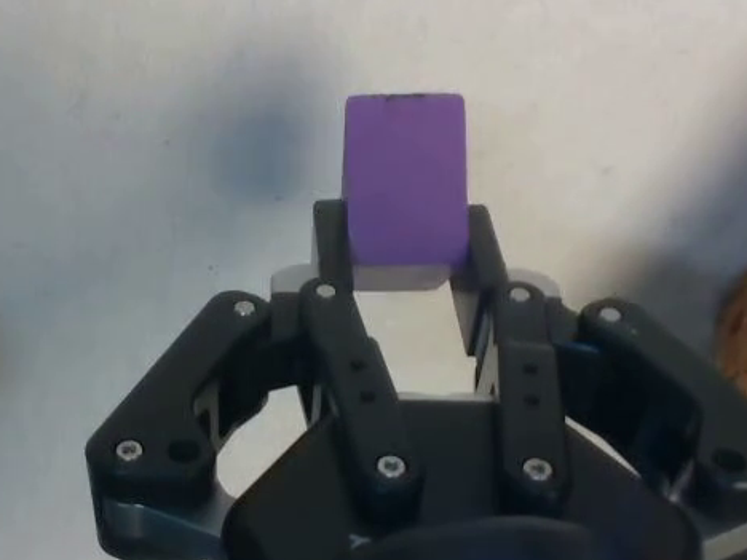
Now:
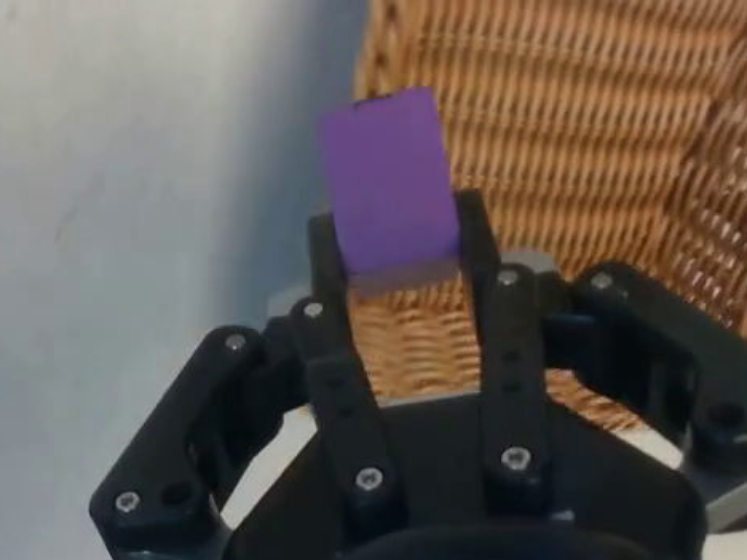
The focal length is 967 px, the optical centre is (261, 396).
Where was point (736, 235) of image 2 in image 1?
out of view
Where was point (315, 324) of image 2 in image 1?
moved
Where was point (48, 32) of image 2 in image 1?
out of view
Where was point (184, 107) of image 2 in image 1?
[682, 53]
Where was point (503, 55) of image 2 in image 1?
out of view
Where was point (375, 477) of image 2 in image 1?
moved
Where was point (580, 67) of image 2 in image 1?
out of view
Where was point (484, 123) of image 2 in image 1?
out of view
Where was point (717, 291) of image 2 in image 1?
out of view
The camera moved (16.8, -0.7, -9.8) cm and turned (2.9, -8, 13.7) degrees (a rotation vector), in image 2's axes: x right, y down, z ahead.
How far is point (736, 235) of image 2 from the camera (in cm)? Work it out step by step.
In image 1: out of view, so can't triangulate
Depth by eye ≈ 38.3 cm
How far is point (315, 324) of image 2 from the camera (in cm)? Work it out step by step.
In image 1: it moved, so can't triangulate
Depth by eye ≈ 18.4 cm
